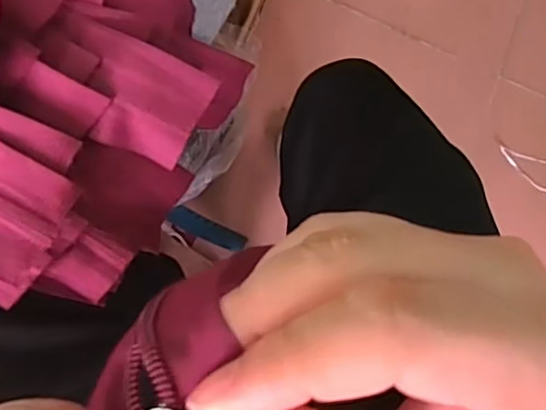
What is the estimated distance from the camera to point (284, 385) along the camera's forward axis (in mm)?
128

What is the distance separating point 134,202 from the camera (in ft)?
0.861

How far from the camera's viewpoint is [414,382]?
0.412ft

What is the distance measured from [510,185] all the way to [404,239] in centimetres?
93.2

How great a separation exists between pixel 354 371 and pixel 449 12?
3.374 ft

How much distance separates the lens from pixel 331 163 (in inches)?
20.41

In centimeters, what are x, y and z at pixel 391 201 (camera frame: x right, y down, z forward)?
(10.6, -0.4, 50.7)

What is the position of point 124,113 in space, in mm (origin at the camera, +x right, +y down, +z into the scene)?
(-55, -36, 239)

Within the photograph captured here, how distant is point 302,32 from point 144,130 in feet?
2.605

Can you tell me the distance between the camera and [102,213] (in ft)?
0.833

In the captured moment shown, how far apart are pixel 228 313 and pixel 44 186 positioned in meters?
0.116

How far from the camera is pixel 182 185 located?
276mm

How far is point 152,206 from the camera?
26.8cm

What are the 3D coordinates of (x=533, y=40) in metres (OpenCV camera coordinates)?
(0.482, -0.304, 1.004)

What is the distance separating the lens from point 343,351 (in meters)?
0.126

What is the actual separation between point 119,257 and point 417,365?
0.164m

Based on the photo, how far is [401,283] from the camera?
13.2 centimetres
